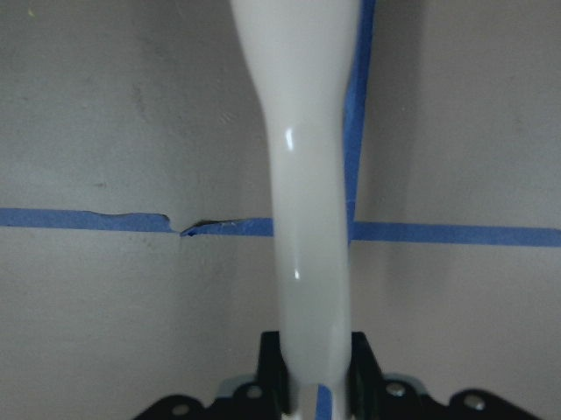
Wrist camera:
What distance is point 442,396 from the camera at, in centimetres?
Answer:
23.6 cm
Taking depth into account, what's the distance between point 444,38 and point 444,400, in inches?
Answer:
7.8 in
